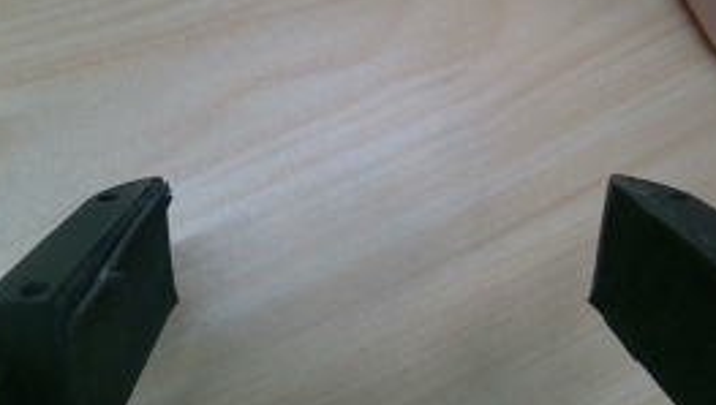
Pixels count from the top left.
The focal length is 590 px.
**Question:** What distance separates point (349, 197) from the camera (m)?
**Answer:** The depth is 0.131 m.

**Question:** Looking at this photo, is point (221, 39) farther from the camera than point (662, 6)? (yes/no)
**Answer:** No.

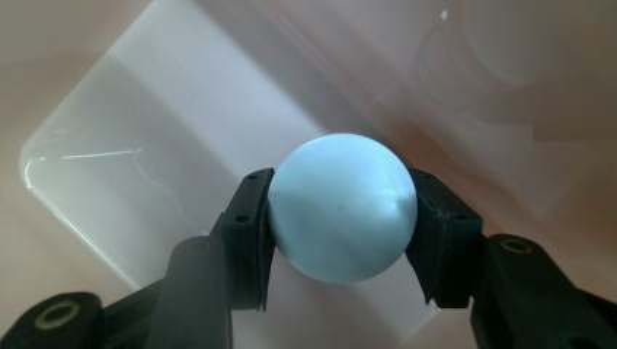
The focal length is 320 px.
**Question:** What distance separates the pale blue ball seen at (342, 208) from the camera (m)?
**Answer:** The depth is 0.082 m.

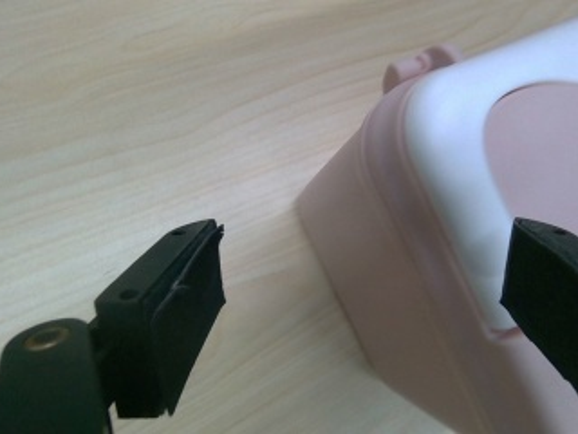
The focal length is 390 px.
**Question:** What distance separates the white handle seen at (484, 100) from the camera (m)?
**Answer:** The depth is 0.111 m.

